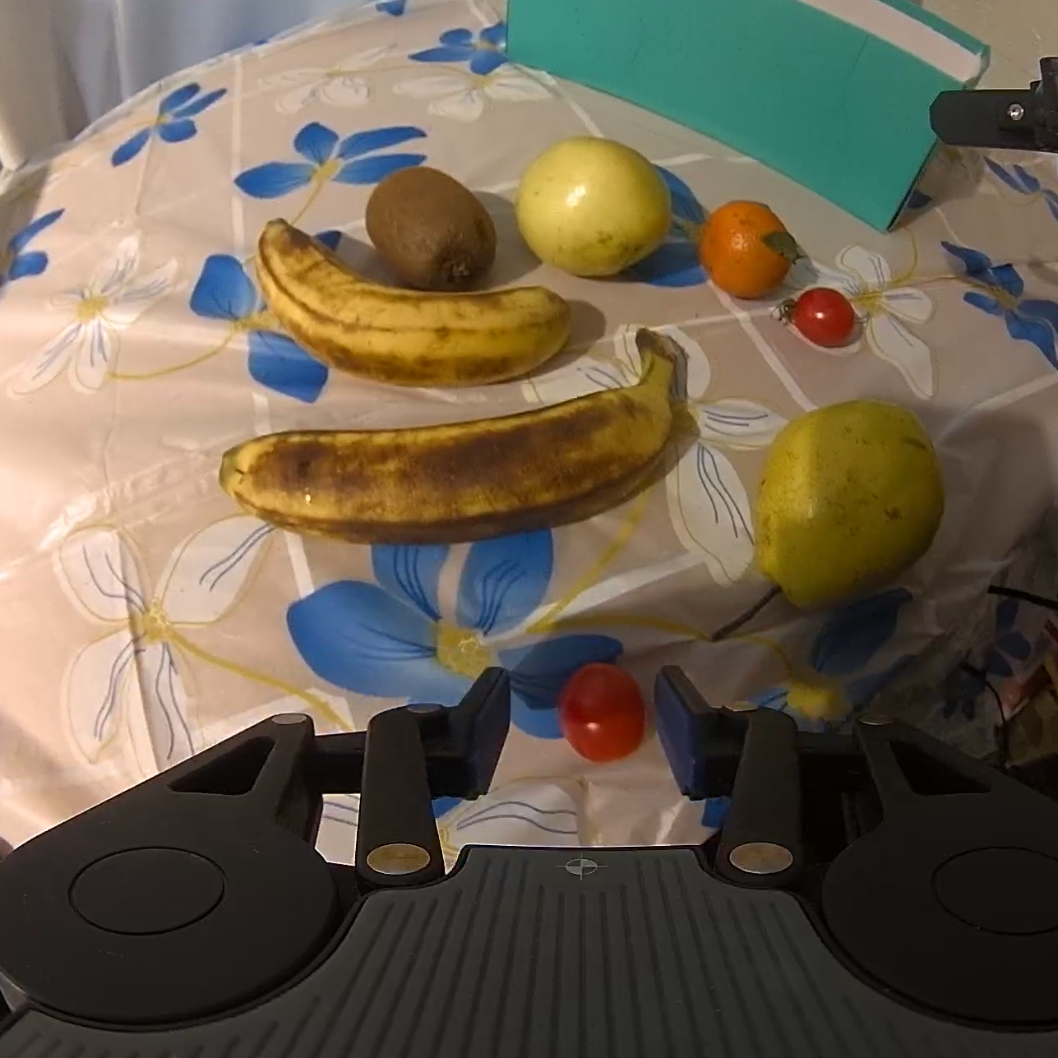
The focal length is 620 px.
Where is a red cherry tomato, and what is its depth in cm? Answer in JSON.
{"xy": [602, 713], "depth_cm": 16.0}
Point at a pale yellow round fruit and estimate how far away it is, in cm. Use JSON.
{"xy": [592, 205], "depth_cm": 20.8}
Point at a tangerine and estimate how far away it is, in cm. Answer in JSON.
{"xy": [744, 249], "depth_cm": 22.2}
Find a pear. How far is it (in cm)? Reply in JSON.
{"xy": [849, 500], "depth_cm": 16.1}
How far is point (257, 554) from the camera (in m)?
0.187
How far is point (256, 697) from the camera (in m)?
0.169
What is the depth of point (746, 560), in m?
0.202
